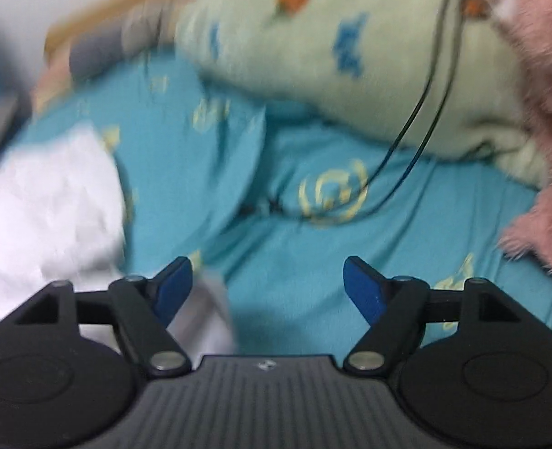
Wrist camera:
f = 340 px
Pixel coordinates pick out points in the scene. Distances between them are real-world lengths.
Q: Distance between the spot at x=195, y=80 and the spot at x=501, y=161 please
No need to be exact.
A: Estimated: 557 mm.
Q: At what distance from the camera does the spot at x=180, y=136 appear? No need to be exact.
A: About 478 mm.
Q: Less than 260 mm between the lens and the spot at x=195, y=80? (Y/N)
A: N.
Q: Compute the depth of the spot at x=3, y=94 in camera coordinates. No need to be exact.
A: Roughly 900 mm.
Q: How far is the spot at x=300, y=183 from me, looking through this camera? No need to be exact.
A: 369 mm.
